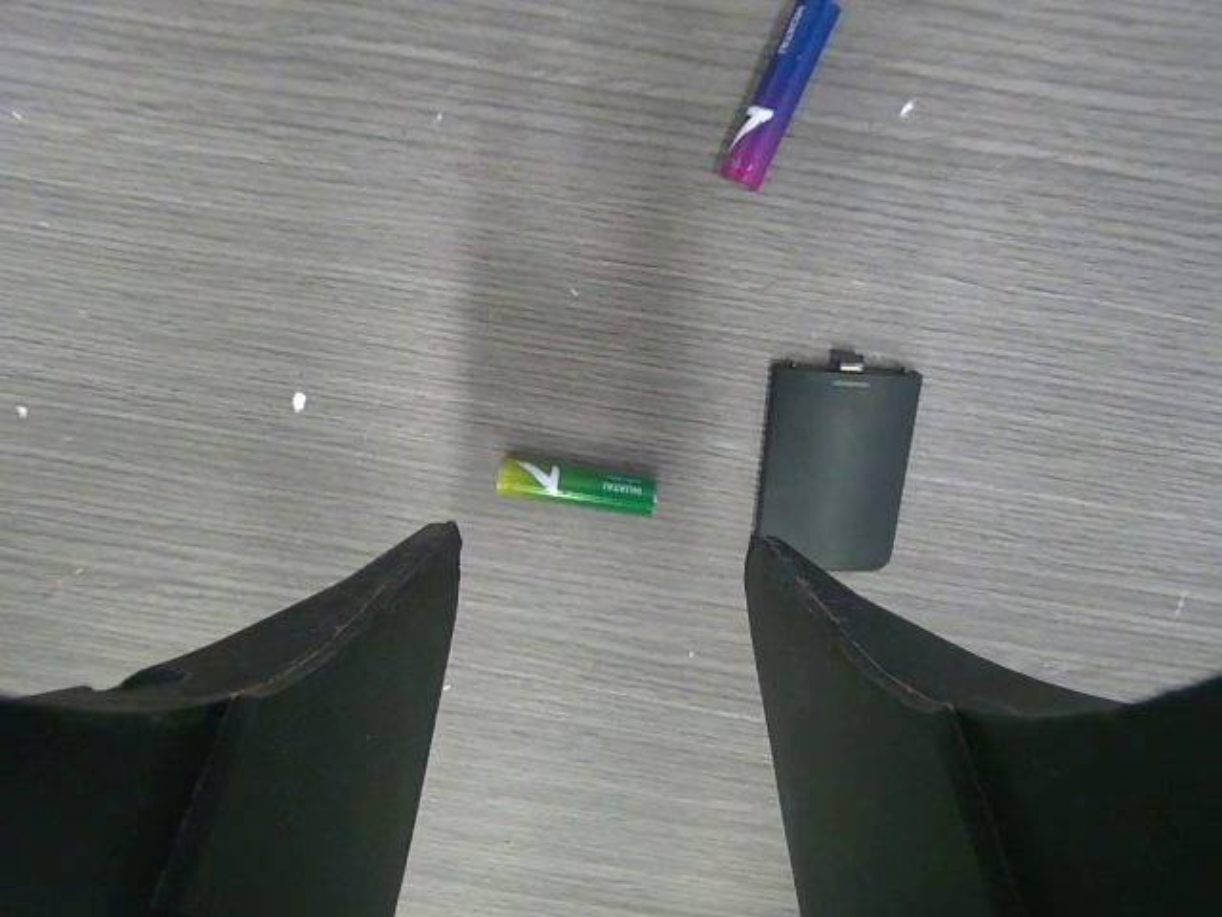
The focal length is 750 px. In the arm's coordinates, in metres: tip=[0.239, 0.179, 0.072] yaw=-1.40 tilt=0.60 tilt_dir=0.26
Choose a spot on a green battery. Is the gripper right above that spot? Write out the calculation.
Green battery: pixel (531, 478)
Where the gripper would land: (615, 472)
Gap right in the image ~ -0.022 m
Gap up in the image ~ -0.001 m
Image right, in the arm's axes = (cos(yaw), sin(yaw)) = (cos(-1.40), sin(-1.40)) = (0.170, -0.985)
Image up, in the arm's axes = (-sin(yaw), cos(yaw)) = (0.985, 0.170)
Move = gap right * image right + gap up * image up = -0.022 * (0.170, -0.985) + (-0.001) * (0.985, 0.170) = (-0.005, 0.021) m
Goal = tip + move = (0.239, 0.179) + (-0.005, 0.021) = (0.234, 0.200) m
Length of the move = sqrt((-0.005)**2 + 0.021**2) = 0.022 m
Lined up (within 0.02 m)? 0.022 >= 0.02, so no
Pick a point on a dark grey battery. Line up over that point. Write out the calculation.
Dark grey battery: pixel (842, 419)
Where the gripper would land: (615, 472)
Gap right in the image ~ 0.059 m
Gap up in the image ~ 0.015 m
Image right, in the arm's axes = (cos(yaw), sin(yaw)) = (cos(-1.40), sin(-1.40)) = (0.170, -0.985)
Image up, in the arm's axes = (-sin(yaw), cos(yaw)) = (0.985, 0.170)
Move = gap right * image right + gap up * image up = 0.059 * (0.170, -0.985) + 0.015 * (0.985, 0.170) = (0.025, -0.056) m
Goal = tip + move = (0.239, 0.179) + (0.025, -0.056) = (0.264, 0.123) m
Length of the move = sqrt(0.025**2 + (-0.056)**2) = 0.061 m
Lined up before moving (within 0.02 m)? 0.061 >= 0.02, so no
